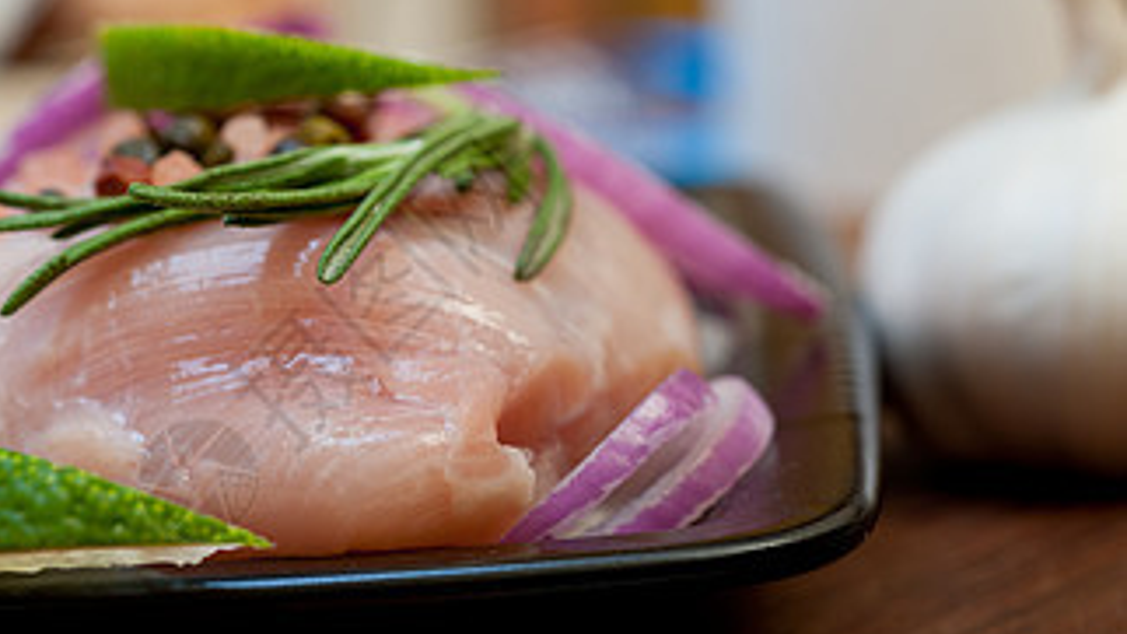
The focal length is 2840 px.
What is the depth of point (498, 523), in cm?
30.6
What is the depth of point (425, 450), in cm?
30.3
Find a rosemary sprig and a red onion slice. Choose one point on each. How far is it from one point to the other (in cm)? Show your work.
Rosemary sprig: pixel (302, 194), depth ≈ 32.1 cm
Red onion slice: pixel (670, 218), depth ≈ 39.0 cm
Difference in the image plane ≈ 5.0 cm
Depth difference = 39.0 - 32.1 = 6.9 cm
Straight-line distance = sqrt(difference in the image plane^2 + depth difference^2) = sqrt(5.0^2 + 6.9^2) = 8.5 cm
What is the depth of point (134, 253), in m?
0.327
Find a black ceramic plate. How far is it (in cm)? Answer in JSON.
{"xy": [733, 544], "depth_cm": 29.1}
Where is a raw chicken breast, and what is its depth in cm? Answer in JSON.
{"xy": [271, 366], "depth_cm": 31.4}
